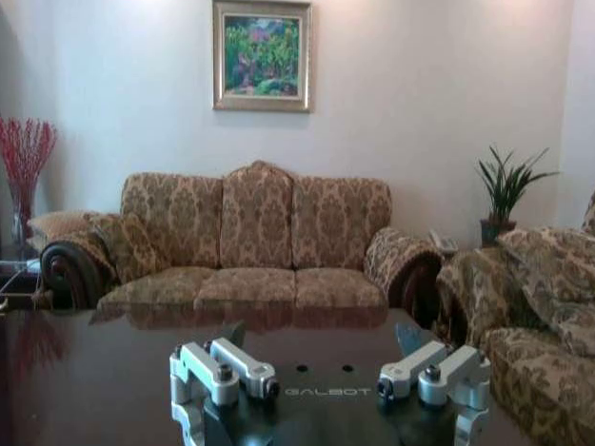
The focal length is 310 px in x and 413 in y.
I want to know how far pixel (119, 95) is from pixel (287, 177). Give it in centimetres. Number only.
150.4
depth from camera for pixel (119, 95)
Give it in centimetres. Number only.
259.7
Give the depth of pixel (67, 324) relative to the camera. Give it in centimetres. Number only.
124.0
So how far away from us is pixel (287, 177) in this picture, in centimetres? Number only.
245.6
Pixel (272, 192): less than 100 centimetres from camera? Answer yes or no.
no
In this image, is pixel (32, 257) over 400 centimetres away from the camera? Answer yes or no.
no
